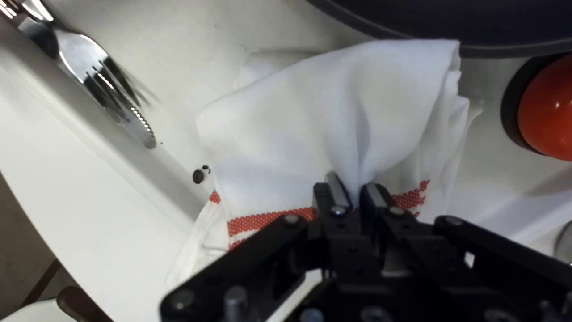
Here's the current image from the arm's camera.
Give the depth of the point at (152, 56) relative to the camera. About 0.215 m from the camera.
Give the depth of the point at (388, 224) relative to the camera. About 0.124 m from the camera.
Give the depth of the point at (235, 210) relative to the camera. About 0.179 m from the camera.
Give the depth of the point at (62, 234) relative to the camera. About 0.267 m from the camera.
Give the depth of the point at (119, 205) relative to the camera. About 0.255 m from the camera.
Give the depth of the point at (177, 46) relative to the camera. About 0.212 m from the camera.
